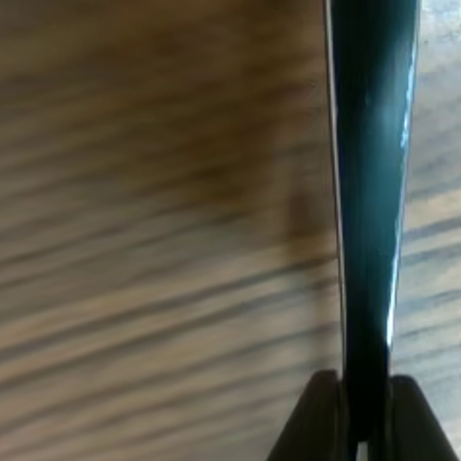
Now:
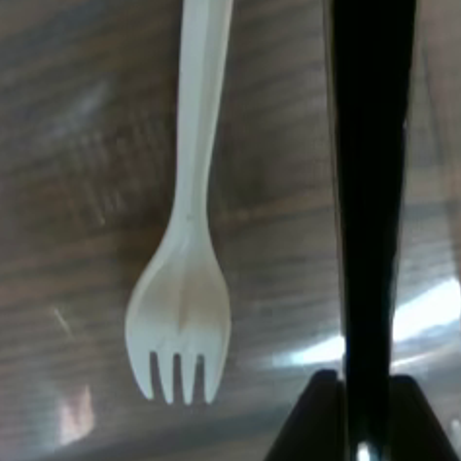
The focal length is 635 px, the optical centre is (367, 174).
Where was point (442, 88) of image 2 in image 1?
out of view
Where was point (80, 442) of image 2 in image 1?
out of view
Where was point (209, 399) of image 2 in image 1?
out of view
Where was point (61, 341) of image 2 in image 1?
out of view
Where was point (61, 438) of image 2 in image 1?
out of view
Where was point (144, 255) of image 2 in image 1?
out of view
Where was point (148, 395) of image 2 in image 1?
out of view
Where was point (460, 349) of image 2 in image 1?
out of view
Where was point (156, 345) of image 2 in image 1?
out of view
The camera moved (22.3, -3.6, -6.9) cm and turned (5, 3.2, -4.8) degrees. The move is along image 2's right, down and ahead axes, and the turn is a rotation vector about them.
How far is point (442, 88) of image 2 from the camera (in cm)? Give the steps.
Same point in image 1: out of view, so can't triangulate
Depth by eye ≈ 16.9 cm
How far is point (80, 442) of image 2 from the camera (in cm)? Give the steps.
Same point in image 1: out of view, so can't triangulate
Depth by eye ≈ 20.2 cm
